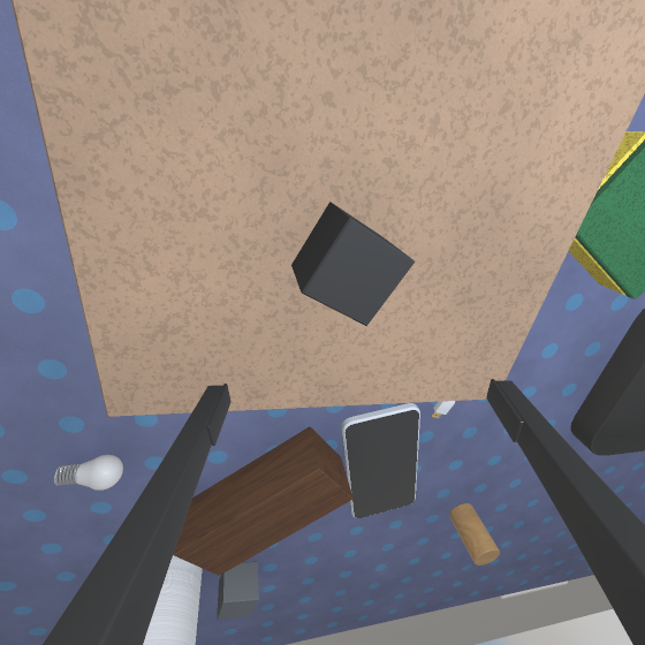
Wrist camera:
depth reading for the cube seen at (349, 266) (centimeters) = 10.1
the phone seen at (381, 458) distance from lens (centimeters) = 32.0
distance camera to the bulb seen at (91, 472) (centimeters) = 24.2
the plug seen at (442, 408) range from camera (centimeters) = 30.6
